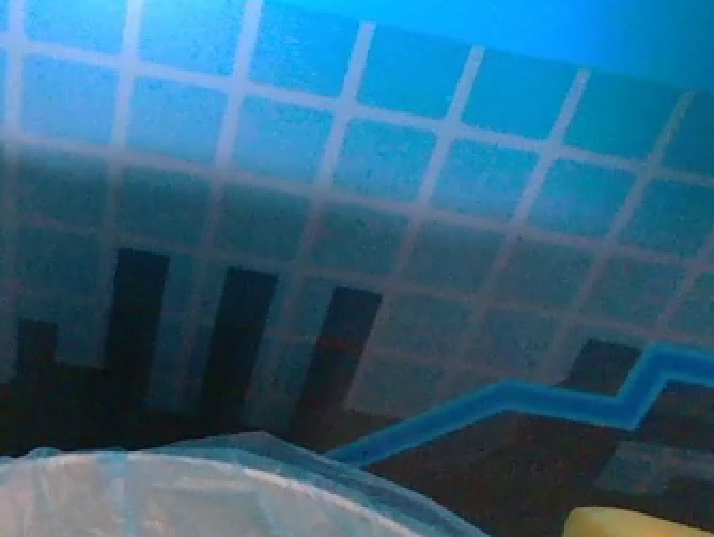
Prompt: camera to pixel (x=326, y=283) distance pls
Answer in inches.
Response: 13.0 inches

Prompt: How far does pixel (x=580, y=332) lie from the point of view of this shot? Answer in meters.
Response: 0.353 meters

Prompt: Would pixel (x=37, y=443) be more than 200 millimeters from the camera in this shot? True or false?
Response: True

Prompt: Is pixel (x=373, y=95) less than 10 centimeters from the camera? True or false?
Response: False

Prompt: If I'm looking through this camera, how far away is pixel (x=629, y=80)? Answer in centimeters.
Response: 28.8 centimeters

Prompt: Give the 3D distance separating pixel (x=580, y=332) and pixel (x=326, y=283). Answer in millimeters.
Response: 108 millimeters

